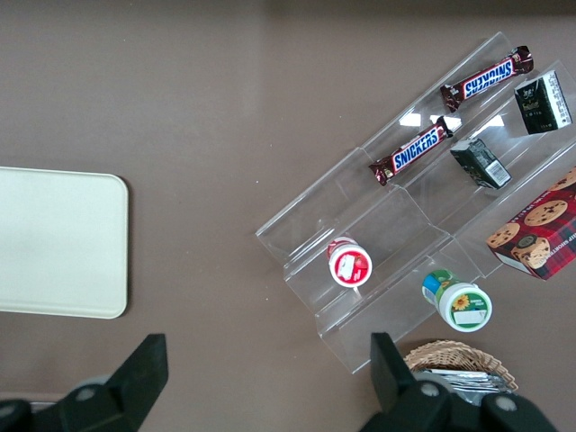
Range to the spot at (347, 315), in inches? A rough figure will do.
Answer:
20
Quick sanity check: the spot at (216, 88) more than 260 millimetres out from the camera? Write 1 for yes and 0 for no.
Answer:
1
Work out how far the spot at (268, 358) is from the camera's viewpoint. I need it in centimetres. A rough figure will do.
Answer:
63
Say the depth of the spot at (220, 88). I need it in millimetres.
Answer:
580
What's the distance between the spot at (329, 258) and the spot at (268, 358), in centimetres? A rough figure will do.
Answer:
28
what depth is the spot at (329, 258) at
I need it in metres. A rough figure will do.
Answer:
0.45
